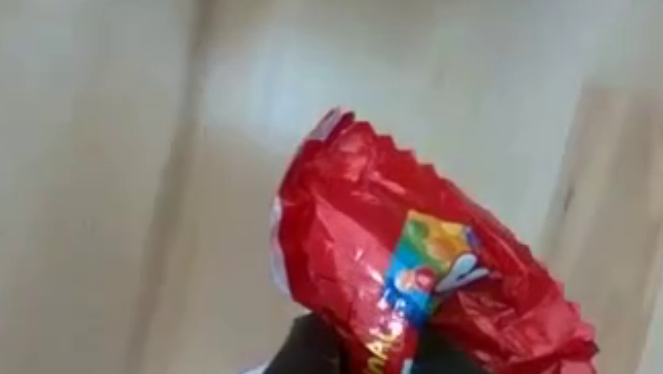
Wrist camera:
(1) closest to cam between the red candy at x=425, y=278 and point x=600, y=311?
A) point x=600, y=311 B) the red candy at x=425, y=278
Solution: B)
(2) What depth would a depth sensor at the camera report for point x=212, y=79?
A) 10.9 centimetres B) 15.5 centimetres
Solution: B)
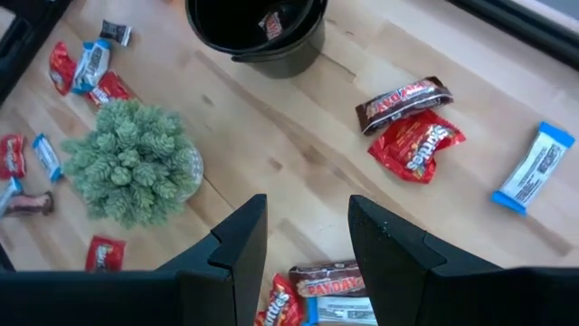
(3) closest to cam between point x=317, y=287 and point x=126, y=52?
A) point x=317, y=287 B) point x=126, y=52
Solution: A)
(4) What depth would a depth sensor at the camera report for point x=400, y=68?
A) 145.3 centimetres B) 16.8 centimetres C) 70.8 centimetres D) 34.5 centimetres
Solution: D)
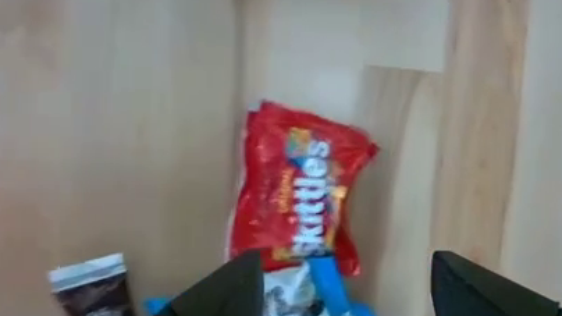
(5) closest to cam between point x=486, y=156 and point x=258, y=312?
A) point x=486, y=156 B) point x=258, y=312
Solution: B)
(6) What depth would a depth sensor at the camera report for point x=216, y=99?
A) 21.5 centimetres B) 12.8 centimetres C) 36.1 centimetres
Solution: A)
